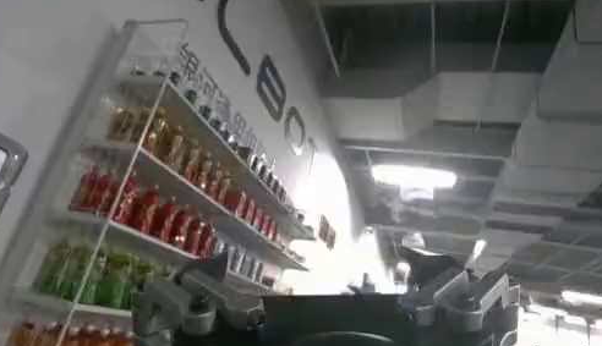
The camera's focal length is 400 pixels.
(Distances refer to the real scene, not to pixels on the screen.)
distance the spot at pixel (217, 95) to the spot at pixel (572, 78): 3.22 m
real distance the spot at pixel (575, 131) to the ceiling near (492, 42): 1.34 m
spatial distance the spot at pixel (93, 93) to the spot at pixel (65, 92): 0.12 m
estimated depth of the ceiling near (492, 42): 4.50 m
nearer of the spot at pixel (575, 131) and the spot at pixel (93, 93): the spot at pixel (93, 93)
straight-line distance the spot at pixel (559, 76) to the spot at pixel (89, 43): 3.85 m
